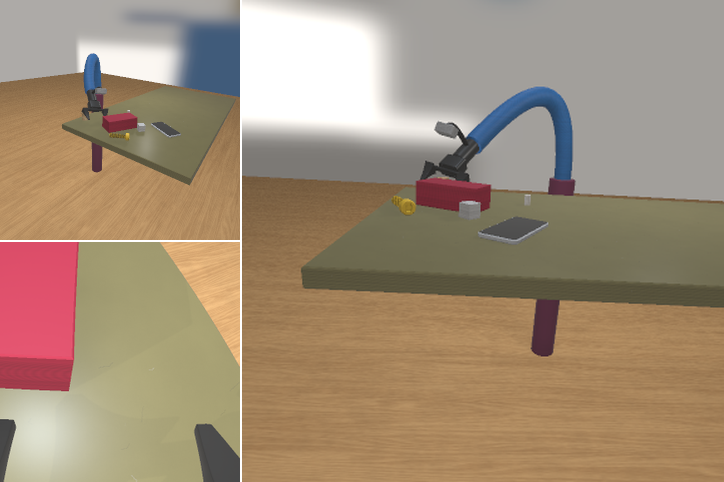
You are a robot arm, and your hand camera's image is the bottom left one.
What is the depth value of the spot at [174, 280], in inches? 7.4 inches.
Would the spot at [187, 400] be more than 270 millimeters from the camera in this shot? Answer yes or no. No.
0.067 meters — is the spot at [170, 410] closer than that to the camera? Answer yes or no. No.
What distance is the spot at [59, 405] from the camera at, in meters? 0.148 meters.
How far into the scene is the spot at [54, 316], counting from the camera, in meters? 0.104 meters.
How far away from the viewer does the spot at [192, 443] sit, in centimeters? 15.6 centimeters.
